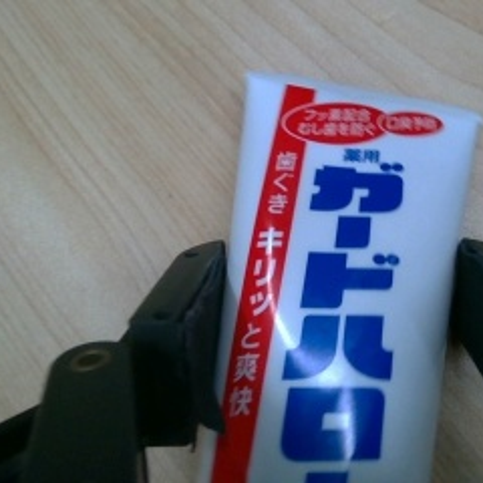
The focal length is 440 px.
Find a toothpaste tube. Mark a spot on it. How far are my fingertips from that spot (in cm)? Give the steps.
Where the fingertips would meet: pixel (339, 274), depth ≈ 11.2 cm
Toothpaste tube: pixel (357, 155), depth ≈ 8.8 cm
Forward = object depth − fingertip depth = 8.8 − 11.2 = -2.4 cm
Right of the fingertips ≈ 0.2 cm
Down from the fingertips ≈ -2.6 cm
Total distance = √(forward² + right² + down²) = √((-2.4)² + 0.2² + (-2.6)²) = 3.5 cm
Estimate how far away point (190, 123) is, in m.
0.118
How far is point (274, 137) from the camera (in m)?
0.090
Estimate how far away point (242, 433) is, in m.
0.076
